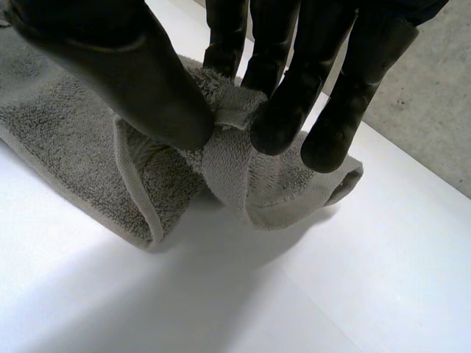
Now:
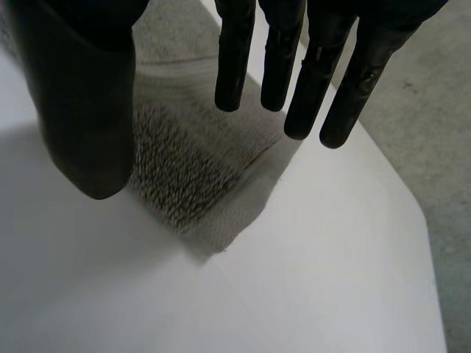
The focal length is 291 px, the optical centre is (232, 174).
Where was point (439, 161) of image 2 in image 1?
out of view
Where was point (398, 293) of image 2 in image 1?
out of view
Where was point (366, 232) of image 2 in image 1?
out of view
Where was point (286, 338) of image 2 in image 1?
out of view
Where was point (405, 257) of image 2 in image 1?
out of view
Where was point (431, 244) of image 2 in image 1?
out of view
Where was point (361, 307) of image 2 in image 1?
out of view
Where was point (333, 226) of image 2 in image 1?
out of view
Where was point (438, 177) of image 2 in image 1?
out of view
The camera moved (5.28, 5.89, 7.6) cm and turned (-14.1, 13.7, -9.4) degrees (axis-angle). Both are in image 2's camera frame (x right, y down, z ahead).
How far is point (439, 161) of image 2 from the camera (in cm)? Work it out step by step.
In image 1: out of view, so can't triangulate
Estimated depth ~ 56.2 cm
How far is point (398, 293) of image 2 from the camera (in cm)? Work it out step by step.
In image 1: out of view, so can't triangulate
Estimated depth ~ 30.4 cm
